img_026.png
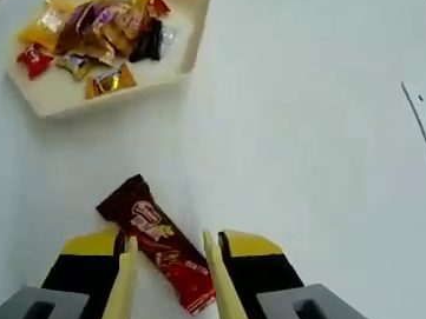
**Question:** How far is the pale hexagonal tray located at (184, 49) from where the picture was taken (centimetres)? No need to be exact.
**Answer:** Roughly 21 centimetres.

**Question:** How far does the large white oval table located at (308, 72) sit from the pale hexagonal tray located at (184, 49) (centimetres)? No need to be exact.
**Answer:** Close to 12 centimetres.

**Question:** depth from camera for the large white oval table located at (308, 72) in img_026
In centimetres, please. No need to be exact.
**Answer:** Estimated at 23 centimetres.

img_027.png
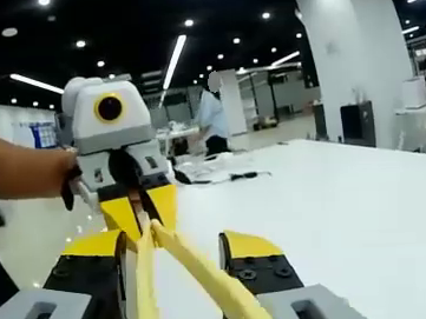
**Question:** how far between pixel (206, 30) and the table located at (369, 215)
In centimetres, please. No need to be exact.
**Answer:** Estimated: 418 centimetres.

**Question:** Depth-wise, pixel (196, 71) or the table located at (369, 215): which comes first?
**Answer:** Pretty sure it's the table located at (369, 215).

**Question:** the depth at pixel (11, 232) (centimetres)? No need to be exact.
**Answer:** The depth is 262 centimetres.

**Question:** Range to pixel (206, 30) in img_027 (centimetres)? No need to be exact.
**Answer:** Approximately 396 centimetres.

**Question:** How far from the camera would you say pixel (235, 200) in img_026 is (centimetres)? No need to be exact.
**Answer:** 17 centimetres.

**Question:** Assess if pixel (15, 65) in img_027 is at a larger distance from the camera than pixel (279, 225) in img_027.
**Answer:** yes

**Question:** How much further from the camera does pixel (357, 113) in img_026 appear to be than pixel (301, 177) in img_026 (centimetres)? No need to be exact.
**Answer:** 3 centimetres.

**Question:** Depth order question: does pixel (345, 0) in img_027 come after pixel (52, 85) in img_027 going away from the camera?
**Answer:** no

